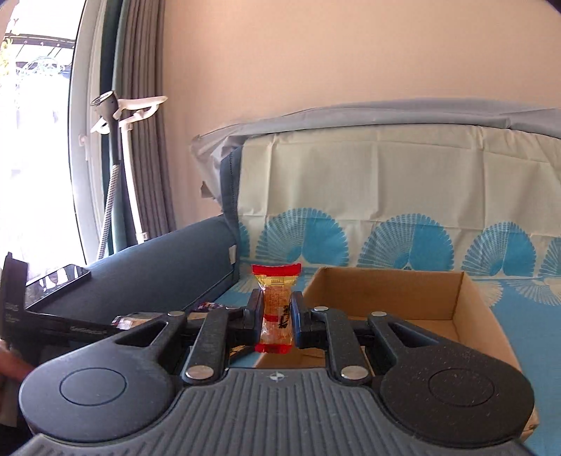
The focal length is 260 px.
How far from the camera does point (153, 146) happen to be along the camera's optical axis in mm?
1026

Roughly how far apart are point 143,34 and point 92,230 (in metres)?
0.943

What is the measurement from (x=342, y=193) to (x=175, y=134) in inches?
32.09

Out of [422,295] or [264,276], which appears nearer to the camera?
[264,276]

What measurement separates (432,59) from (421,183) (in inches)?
19.34

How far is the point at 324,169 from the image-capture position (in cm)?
70.8

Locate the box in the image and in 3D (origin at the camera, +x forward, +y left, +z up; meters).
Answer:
(393, 298), at (0.447, -0.216, -0.118)

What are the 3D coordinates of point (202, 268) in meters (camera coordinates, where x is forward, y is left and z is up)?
(0.624, 0.186, -0.081)

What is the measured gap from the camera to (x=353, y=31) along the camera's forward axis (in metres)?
0.697

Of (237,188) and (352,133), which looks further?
(237,188)

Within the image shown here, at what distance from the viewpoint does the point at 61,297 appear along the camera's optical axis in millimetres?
314

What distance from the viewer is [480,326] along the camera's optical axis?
10.96 inches

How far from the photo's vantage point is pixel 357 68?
73.7cm

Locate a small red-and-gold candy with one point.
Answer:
(277, 309)

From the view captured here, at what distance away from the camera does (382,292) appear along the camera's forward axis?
45.1cm

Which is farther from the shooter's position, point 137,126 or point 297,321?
point 137,126

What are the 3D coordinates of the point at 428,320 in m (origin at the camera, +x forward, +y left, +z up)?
(0.427, -0.292, -0.165)

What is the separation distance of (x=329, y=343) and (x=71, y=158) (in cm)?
129.7

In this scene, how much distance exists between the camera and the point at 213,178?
0.857 m
